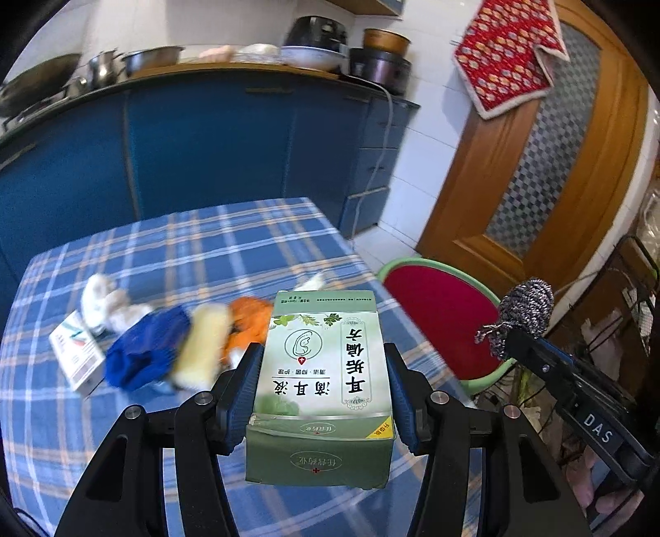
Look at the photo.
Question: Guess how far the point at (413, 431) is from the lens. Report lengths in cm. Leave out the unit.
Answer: 7

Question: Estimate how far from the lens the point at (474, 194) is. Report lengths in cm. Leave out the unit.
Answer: 99

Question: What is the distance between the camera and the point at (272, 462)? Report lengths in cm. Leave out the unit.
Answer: 7

